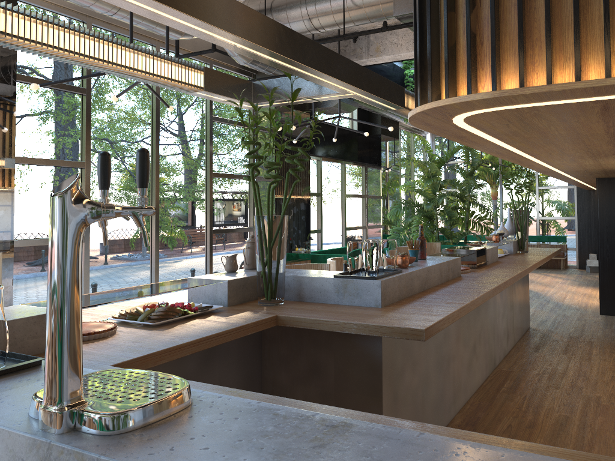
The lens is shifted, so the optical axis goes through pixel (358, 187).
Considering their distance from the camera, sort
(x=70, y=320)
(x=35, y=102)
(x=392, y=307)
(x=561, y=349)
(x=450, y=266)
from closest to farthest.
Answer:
(x=70, y=320) < (x=392, y=307) < (x=450, y=266) < (x=35, y=102) < (x=561, y=349)

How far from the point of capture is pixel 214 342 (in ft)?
7.81

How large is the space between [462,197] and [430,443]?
35.5 feet

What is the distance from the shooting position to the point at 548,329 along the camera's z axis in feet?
22.9

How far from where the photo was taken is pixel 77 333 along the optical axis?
100cm

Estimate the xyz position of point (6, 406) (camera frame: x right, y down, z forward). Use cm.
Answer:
(-73, 45, 110)

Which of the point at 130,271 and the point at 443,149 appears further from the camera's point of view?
the point at 443,149

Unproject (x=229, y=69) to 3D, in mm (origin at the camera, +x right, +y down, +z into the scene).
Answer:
(-1936, -1773, 8011)

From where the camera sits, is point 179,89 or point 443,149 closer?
point 179,89

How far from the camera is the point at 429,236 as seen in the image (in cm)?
1121

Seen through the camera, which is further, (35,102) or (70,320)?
(35,102)

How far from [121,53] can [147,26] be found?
318 centimetres

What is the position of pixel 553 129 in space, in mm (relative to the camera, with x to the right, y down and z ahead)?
(1074, -323, 2938)

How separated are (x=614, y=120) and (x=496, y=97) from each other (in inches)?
37.7

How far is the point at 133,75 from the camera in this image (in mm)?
2794

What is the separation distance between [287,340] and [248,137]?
1.26 m

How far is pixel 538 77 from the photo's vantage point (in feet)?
6.85

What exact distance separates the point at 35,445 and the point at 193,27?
5.11 feet

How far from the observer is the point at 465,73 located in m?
2.26

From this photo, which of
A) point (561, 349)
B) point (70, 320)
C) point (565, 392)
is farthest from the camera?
point (561, 349)

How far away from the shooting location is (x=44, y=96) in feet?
18.1

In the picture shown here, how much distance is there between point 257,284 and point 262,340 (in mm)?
459

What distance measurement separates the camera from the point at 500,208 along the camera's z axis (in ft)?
48.6
